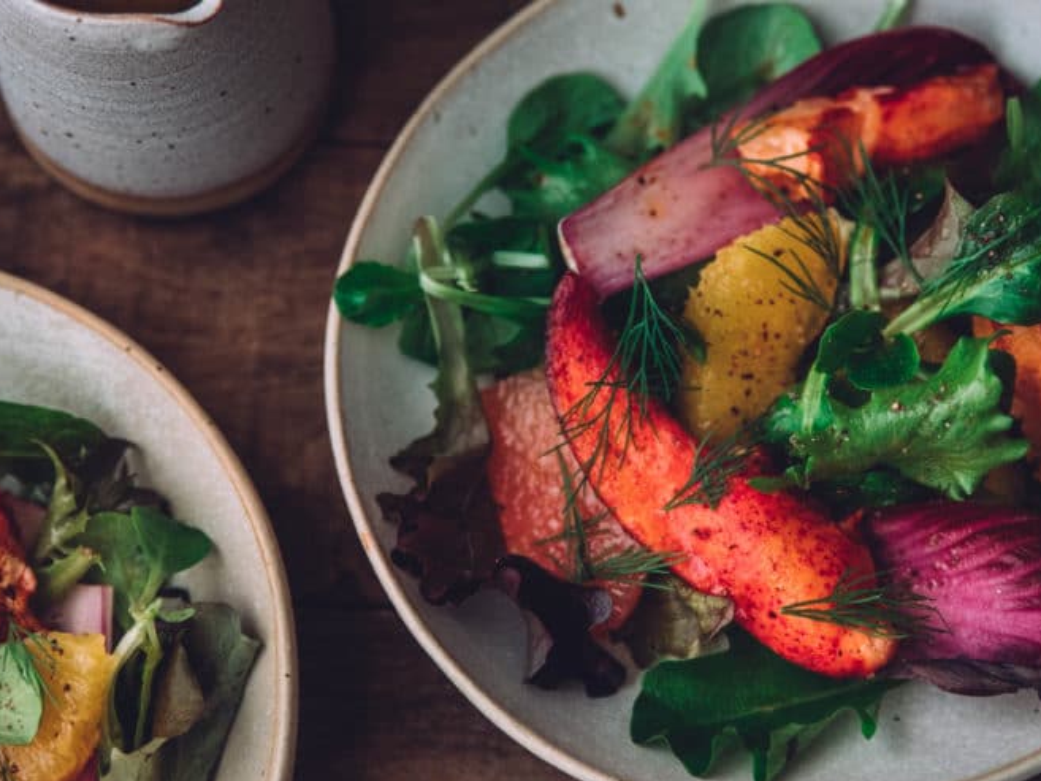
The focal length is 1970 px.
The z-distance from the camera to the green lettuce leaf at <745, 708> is 51.6 cm.
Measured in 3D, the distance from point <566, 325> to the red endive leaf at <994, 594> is 13.0 cm.
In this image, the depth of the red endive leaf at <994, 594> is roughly 49.6 cm.
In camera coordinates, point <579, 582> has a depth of 51.9 cm.
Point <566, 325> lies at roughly 51.5 cm from the camera.
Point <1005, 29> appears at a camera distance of 56.1 cm.
